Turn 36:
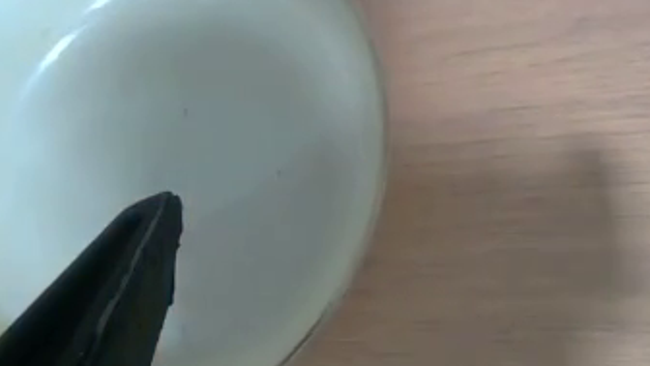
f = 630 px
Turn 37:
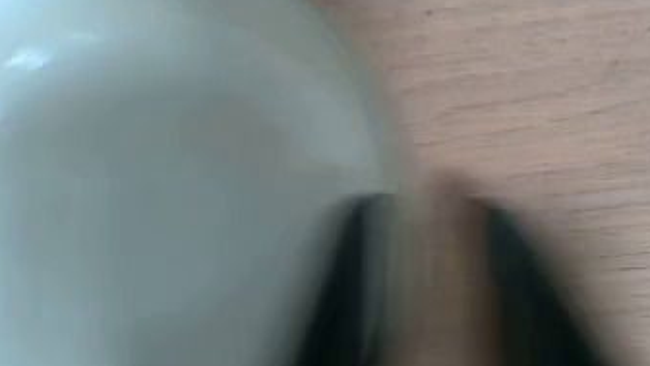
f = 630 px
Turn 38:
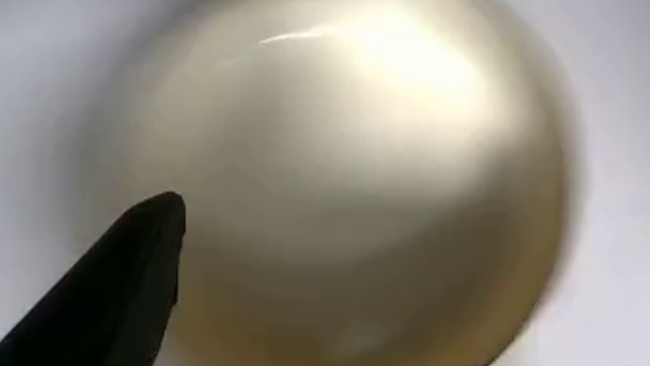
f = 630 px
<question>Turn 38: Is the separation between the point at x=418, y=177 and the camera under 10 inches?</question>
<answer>Yes.</answer>
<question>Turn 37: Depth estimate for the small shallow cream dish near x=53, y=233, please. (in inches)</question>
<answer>~6.6 inches.</answer>
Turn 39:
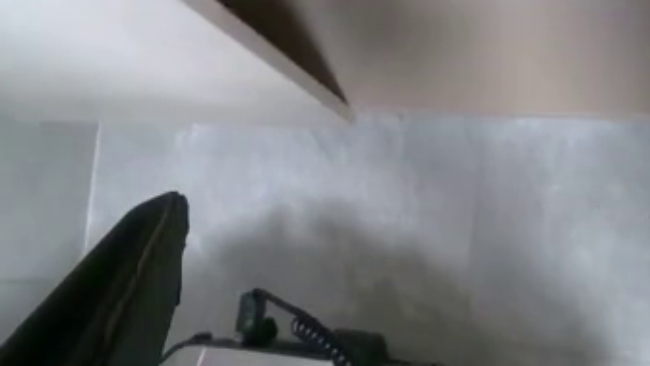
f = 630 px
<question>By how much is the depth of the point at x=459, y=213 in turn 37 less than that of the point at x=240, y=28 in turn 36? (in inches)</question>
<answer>2.6 inches.</answer>
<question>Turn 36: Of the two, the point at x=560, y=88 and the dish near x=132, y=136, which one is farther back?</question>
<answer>The dish near x=132, y=136.</answer>
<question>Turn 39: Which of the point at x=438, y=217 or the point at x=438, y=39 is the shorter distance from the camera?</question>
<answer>The point at x=438, y=39.</answer>
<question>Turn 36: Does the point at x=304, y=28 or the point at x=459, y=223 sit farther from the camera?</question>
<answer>The point at x=304, y=28.</answer>
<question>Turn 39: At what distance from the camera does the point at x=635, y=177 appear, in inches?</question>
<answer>~26.7 inches.</answer>
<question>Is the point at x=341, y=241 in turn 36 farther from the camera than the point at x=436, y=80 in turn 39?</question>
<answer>No.</answer>
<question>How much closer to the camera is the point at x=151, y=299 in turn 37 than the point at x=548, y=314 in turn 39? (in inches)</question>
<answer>21.2 inches.</answer>
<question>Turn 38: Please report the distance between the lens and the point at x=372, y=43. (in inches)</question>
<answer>~9.3 inches.</answer>
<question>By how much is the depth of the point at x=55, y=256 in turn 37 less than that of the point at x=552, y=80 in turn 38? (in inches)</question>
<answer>1.9 inches.</answer>
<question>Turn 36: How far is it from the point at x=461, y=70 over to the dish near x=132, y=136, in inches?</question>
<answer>~4.0 inches.</answer>
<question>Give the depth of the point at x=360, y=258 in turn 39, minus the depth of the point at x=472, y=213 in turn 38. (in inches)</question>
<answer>22.7 inches.</answer>
